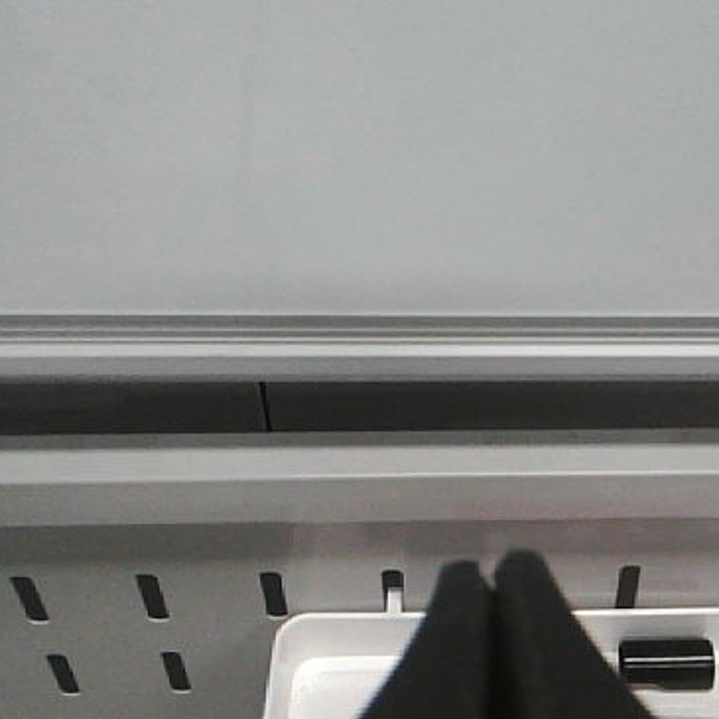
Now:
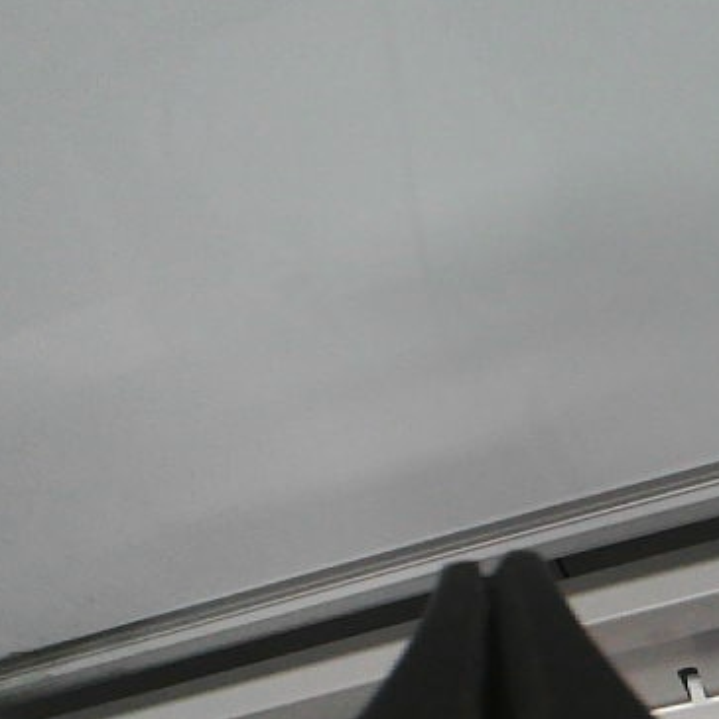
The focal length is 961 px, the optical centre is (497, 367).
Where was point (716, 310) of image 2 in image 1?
[543, 149]
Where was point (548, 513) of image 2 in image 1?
[297, 327]
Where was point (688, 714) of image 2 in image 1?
[378, 625]
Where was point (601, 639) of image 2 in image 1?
[311, 502]
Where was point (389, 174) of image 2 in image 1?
out of view
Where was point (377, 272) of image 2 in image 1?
out of view
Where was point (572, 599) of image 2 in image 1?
[292, 454]
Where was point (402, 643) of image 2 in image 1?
[82, 454]
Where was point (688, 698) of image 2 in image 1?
[384, 607]
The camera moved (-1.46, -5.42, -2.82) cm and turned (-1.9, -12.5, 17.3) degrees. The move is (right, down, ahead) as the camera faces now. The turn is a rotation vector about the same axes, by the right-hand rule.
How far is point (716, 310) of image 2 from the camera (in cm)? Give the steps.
Match in image 1: (543, 149)
Lens distortion: small
With the camera's turn undone = (543, 149) rotated by (1.9, 12.5, -17.3) degrees = (681, 73)
Parallax in y = 73 - 310 = -237 px
Pixels from centre = 73 - 367 = -294 px
Depth = (focal length * move down - pixels from centre * move ahead) / parallax = (961 * (-5.42) - (-294) * (-2.82)) / (-237) = (-5208.62 - 829.08) / (-237) = -6037.7 / (-237) = 25.5 cm
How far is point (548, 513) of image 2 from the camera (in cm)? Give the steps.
Match in image 1: (297, 327)
Lens distortion: small
With the camera's turn undone = (297, 327) rotated by (1.9, 12.5, -17.3) degrees = (499, 326)
Parallax in y = 326 - 513 = -187 px
Pixels from centre = 326 - 367 = -41 px
Depth = (focal length * move down - pixels from centre * move ahead) / parallax = (961 * (-5.42) - (-41) * (-2.82)) / (-187) = (-5208.62 - 115.62) / (-187) = -5324.24 / (-187) = 28.5 cm
